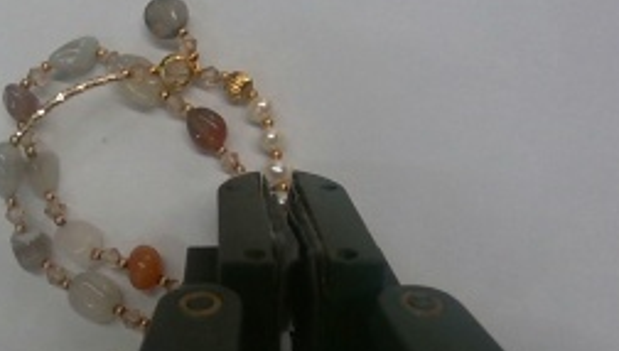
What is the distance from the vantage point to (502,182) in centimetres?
11.8

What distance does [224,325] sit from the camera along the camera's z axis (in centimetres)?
6.6

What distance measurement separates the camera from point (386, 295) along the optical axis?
0.246 ft

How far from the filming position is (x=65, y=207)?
10.9cm

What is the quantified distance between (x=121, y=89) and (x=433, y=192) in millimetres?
71

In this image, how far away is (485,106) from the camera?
0.121 metres

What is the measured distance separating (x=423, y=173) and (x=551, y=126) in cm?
2.9

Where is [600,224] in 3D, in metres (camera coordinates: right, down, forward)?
(0.059, 0.010, 0.119)

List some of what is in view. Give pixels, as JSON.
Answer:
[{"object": "bracelet", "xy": [104, 173]}]

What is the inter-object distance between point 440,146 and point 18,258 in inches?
3.67

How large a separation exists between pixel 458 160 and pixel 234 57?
53 mm

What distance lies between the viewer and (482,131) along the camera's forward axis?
0.393 ft

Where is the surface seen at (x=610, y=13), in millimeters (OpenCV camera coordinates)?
(64, -35, 127)

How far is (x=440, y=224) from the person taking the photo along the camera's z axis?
0.116 metres

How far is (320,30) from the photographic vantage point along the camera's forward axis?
12.1 cm
